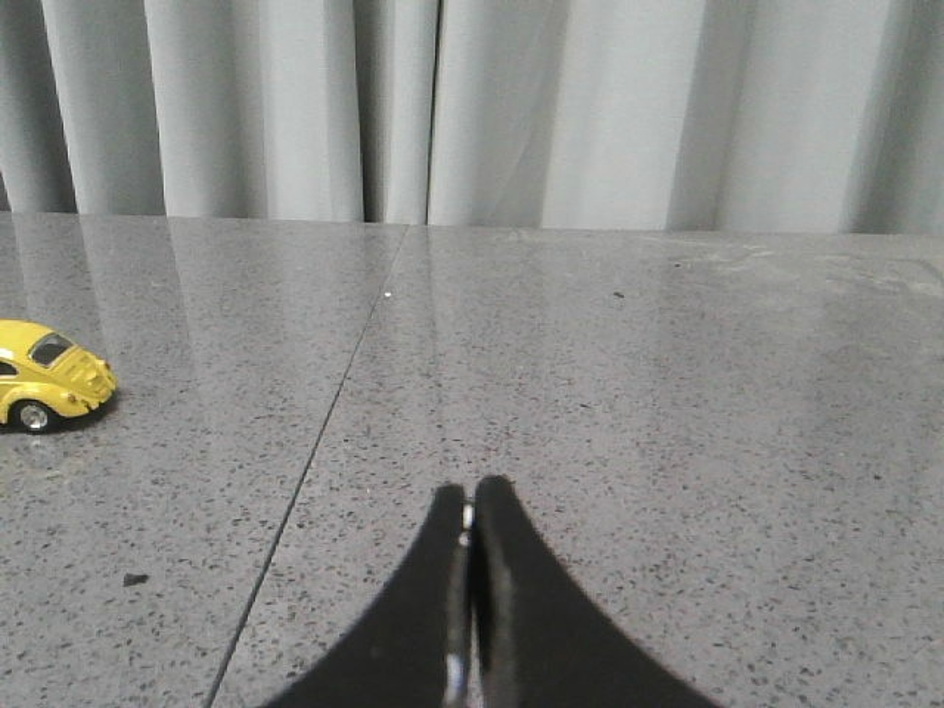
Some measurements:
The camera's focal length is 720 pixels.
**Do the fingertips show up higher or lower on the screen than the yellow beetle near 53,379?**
The fingertips are lower in the photo.

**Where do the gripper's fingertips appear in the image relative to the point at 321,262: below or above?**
The gripper's fingertips appear below the point at 321,262 in the image.

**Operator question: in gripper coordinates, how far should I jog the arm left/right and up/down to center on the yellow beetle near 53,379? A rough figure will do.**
To line the gripper up with the yellow beetle near 53,379 in its own frame, it should move 0.19 metres to the left and 0.06 metres down.

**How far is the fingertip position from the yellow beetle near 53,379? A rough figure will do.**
The yellow beetle near 53,379 sits 0.28 metres from the gripper's fingertips.

